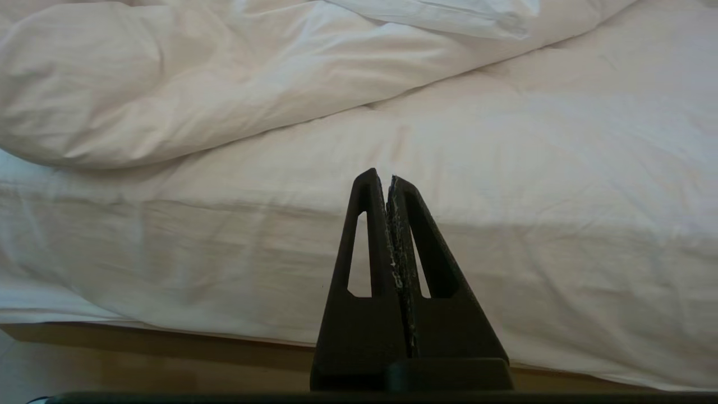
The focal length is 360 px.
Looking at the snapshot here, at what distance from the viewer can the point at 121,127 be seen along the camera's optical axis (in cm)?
33.4

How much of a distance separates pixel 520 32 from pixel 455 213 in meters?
0.238

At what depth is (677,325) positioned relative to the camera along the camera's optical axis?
1.182 feet

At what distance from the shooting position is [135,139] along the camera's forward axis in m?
0.337

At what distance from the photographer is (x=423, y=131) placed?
40.1 cm

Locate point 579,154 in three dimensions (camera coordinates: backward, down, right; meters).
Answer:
(-0.373, -0.050, 0.229)

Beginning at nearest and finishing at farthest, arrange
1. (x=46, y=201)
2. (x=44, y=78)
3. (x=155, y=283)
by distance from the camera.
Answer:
(x=44, y=78)
(x=46, y=201)
(x=155, y=283)

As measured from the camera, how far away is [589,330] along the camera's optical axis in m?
0.382

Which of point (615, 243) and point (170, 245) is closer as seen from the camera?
point (615, 243)

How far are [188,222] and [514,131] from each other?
366mm

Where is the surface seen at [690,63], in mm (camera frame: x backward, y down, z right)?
(-549, -214, 507)

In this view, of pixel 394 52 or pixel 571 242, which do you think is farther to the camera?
pixel 394 52

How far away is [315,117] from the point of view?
15.71 inches

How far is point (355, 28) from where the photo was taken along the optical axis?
44.8cm

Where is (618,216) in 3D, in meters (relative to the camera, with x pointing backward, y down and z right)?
(-0.332, 0.012, 0.241)

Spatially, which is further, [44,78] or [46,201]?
[46,201]

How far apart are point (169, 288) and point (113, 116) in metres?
0.217

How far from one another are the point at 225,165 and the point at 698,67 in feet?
2.245

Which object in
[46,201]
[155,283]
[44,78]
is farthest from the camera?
[155,283]

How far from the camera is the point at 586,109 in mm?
442

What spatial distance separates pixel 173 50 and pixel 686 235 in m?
0.550

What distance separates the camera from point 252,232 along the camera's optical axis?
0.378 m

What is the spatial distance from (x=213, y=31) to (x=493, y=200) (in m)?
0.377
